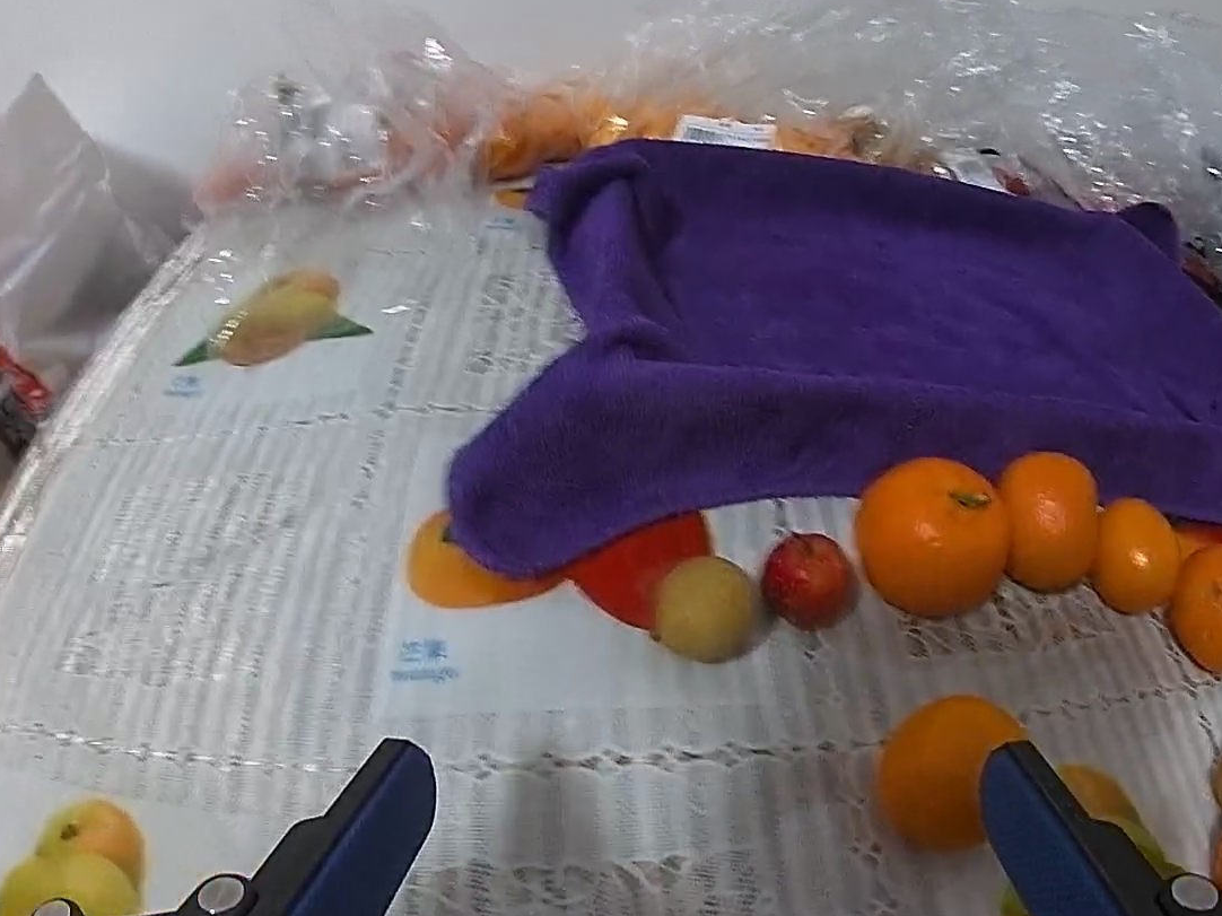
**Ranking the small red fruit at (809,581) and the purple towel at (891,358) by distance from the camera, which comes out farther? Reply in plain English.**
The purple towel is the more distant one.

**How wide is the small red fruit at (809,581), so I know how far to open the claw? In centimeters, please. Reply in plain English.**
Close to 2.3 centimetres.

